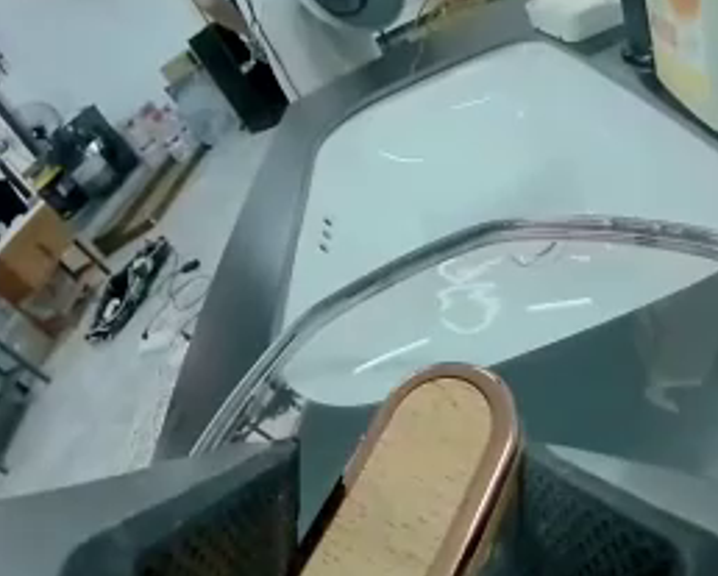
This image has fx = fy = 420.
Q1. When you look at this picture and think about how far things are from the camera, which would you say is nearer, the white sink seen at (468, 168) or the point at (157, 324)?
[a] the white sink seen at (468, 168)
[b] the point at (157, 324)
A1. [a]

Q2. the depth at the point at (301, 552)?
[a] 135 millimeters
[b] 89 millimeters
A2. [b]

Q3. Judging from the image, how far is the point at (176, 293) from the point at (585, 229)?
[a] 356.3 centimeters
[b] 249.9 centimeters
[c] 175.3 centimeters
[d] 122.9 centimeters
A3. [b]

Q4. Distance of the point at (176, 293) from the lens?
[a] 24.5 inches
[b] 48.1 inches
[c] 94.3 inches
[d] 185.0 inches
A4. [c]

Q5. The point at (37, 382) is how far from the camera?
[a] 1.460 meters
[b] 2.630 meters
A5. [b]

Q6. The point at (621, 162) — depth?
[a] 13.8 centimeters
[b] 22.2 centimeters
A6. [b]

